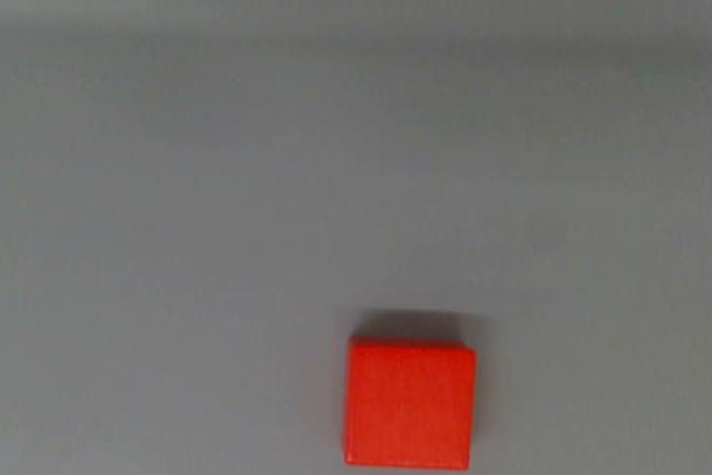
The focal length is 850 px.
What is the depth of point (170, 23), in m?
0.313
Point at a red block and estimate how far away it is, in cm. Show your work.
Position in the image: (410, 392)
Edge pixels: (347, 400), (472, 407)
Size in the image = √((472 - 347)² + (407 - 400)²) = 125 px
Physical size ≈ 4.4 cm
Depth = focal length × physical size / size in the image = 850 × 4.4 / 125 = 29.9 cm
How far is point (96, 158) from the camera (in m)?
0.317
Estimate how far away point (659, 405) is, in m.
0.326
